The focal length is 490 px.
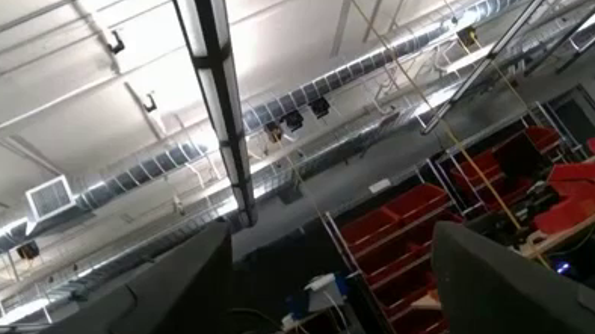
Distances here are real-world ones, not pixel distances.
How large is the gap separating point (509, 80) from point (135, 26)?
12.474 feet

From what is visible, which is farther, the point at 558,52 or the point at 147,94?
the point at 558,52

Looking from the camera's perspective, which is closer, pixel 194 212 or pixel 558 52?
pixel 194 212

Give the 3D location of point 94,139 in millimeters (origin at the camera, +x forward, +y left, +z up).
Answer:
(3517, 1479, 199)

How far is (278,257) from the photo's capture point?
14.023ft

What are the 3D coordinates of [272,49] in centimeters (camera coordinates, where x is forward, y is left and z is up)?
(357.2, 18.5, 86.1)

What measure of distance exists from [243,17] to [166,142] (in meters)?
1.201

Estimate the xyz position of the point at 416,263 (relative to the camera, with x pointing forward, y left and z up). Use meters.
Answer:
(3.720, -0.884, -0.722)

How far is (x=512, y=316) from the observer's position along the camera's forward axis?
0.076 meters

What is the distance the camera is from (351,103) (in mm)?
4757

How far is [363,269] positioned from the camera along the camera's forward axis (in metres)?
3.790

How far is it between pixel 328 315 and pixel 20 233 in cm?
241.1

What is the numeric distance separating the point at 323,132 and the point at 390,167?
2.369 ft

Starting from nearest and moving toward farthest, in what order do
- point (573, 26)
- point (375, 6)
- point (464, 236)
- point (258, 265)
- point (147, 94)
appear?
point (464, 236), point (147, 94), point (375, 6), point (258, 265), point (573, 26)

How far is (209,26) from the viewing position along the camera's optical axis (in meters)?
1.781

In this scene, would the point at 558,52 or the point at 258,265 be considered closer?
the point at 258,265

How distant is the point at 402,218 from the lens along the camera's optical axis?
3838 mm

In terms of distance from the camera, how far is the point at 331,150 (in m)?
4.695

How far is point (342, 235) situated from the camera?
388.2 cm

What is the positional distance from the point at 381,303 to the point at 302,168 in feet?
5.031

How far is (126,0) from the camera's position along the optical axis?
2.551m

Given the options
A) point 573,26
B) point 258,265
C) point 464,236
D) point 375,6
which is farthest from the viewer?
point 573,26

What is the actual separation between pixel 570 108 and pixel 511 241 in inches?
108.69
